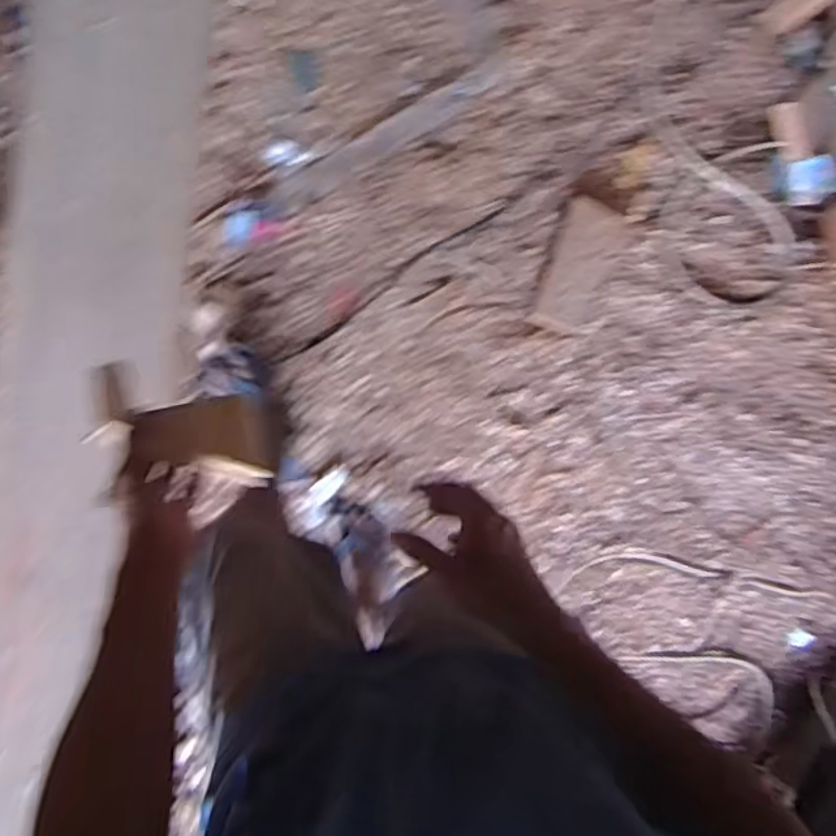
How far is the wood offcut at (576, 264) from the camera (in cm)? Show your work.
Edges: (603, 203), (547, 331)
Real size ≈ 24.7 cm
Apparent size = √((603 − 547)² + (331 − 203)²) = 140 px
Focal length ≈ 770 px
Distance = focal length × real size ÷ apparent size = 770 × 24.7 ÷ 140 = 135.8 cm
